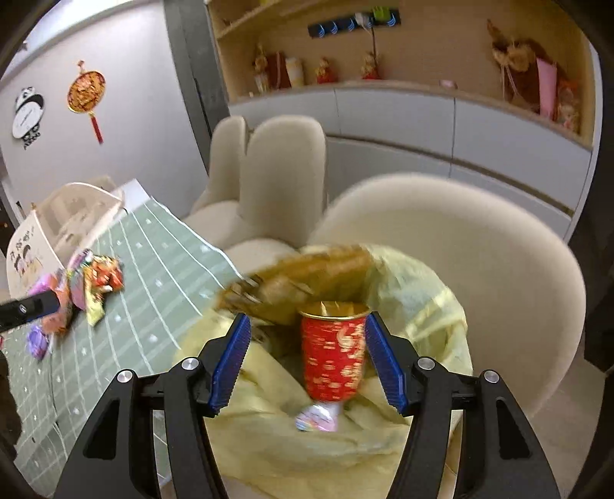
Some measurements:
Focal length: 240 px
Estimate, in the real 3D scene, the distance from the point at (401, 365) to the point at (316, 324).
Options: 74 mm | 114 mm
114 mm
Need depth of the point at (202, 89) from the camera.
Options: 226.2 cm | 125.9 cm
125.9 cm
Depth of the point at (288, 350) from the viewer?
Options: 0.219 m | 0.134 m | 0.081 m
0.219 m
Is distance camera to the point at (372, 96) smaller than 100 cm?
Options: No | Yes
Yes
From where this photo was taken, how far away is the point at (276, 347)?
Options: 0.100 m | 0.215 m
0.215 m
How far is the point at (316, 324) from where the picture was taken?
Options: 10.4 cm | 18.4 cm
18.4 cm
